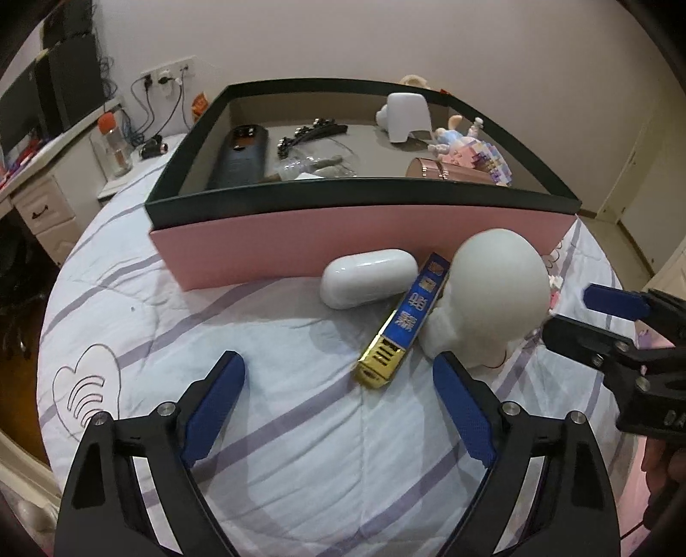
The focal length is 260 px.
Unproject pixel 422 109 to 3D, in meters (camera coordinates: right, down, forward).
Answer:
(0.088, -0.179, 0.221)

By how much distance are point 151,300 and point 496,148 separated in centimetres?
32.2

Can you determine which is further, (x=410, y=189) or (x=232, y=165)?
(x=232, y=165)

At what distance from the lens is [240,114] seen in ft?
0.795

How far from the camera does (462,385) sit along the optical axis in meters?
0.082

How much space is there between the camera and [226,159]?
0.603ft

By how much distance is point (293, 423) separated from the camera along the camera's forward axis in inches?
3.79

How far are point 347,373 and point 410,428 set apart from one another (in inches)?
1.48

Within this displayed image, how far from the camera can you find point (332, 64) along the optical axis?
78.2 centimetres

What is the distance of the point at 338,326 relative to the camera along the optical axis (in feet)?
0.411

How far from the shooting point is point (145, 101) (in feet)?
2.235

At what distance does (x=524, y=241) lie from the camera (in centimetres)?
8.3

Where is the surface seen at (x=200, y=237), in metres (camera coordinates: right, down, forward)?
(-0.060, -0.020, 0.105)

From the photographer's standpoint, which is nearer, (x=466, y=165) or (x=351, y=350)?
(x=351, y=350)

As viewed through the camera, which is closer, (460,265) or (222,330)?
(460,265)

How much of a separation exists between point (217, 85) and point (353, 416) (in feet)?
3.819

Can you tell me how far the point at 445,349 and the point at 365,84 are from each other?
0.965 feet
